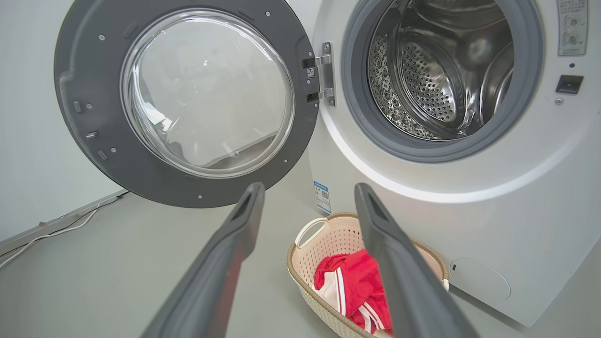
**How much distance separates the camera from the cream basket @ (323,240) (centimeters)?**
60.7

**What's the camera depth reading for the white washing machine @ (492,197) (centimeters)?**
37.0

**In this picture, how far from the camera is the washing machine door @ (187,99) (centimeters)?**
39.5

**camera to the point at (161,17) distance pls
Report lengths in centimeters.**
36.0

**Which is nearer in depth, the point at (54,142) or the point at (362,303)?**
point at (362,303)

**At what distance from the camera does the point at (241,61) appear (centimeters)?**
39.9

**i need the depth for the point at (353,66)
Report lengths in centimeters.**
50.7

